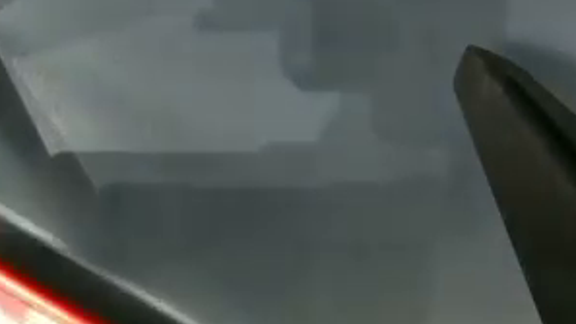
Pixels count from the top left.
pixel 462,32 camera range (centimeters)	15.6
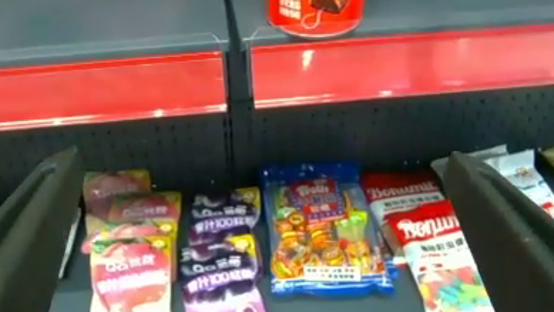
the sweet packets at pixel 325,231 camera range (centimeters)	67.0
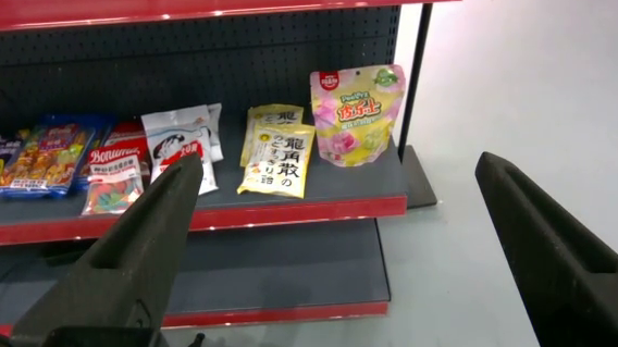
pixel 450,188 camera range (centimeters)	133.9
